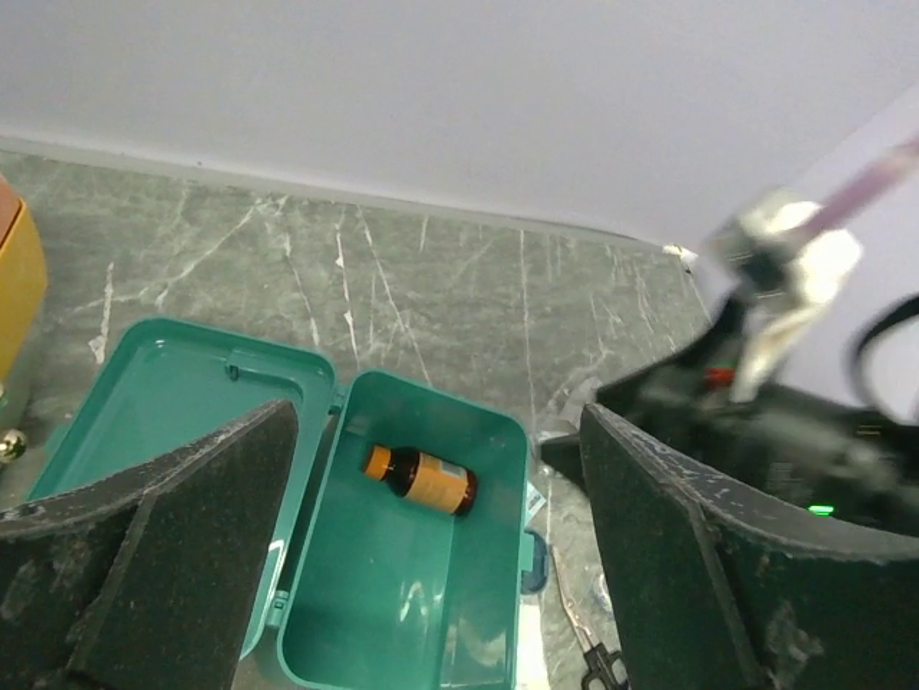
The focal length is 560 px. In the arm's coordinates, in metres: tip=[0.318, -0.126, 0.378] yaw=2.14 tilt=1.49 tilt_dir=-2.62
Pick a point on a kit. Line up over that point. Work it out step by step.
Kit: pixel (388, 605)
Where the gripper would land: (252, 623)
Offset right in the picture ~ 0.107 m
Offset up in the picture ~ 0.022 m
Picture right, in the arm's axes = (cos(yaw), sin(yaw)) = (cos(2.14), sin(2.14)) = (-0.539, 0.842)
Picture up, in the arm's axes = (-sin(yaw), cos(yaw)) = (-0.842, -0.539)
Move = offset right * picture right + offset up * picture up = 0.107 * (-0.539, 0.842) + 0.022 * (-0.842, -0.539) = (-0.076, 0.078) m
New position = tip + move = (0.318, -0.126) + (-0.076, 0.078) = (0.242, -0.048) m
Length of the move = sqrt((-0.076)**2 + 0.078**2) = 0.109 m
Lined up before moving (within 0.02 m)? 0.109 >= 0.02, so no
